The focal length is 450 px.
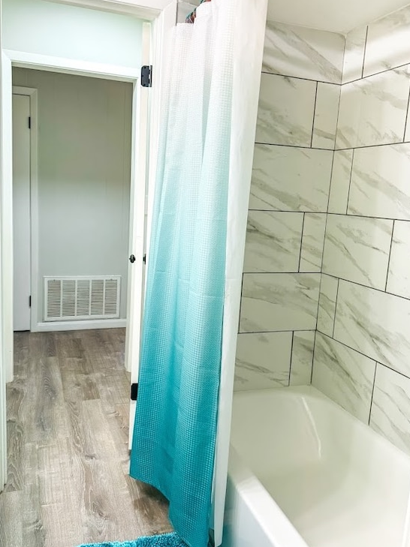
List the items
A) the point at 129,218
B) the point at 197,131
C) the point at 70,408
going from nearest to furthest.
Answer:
the point at 197,131 → the point at 70,408 → the point at 129,218

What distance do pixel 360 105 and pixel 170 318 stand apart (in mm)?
1265

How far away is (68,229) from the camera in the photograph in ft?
13.5

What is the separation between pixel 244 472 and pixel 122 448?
0.98 m

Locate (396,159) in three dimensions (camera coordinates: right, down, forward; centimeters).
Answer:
(76, -46, 181)

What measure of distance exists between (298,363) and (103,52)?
2270 millimetres

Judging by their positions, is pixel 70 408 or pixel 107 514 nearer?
pixel 107 514

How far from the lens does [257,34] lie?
142 centimetres

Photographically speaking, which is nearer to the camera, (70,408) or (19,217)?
(70,408)

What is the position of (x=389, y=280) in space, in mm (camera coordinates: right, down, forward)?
(749, 27, 1859)

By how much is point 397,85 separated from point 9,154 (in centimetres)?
231

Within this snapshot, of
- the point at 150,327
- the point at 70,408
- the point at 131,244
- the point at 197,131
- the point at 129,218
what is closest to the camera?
the point at 197,131

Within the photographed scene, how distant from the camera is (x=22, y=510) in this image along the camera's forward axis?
1.91m

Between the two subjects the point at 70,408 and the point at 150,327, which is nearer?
the point at 150,327

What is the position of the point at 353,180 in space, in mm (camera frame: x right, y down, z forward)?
(672, -423, 2059)

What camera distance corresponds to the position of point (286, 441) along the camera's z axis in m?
2.17

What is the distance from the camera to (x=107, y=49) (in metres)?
2.90

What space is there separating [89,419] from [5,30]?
7.81ft

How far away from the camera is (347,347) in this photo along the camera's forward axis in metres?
2.11

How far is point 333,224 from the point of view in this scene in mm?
2188

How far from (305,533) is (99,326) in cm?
299

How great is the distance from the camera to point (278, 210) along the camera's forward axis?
214cm

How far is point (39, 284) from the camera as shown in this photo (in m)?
4.09
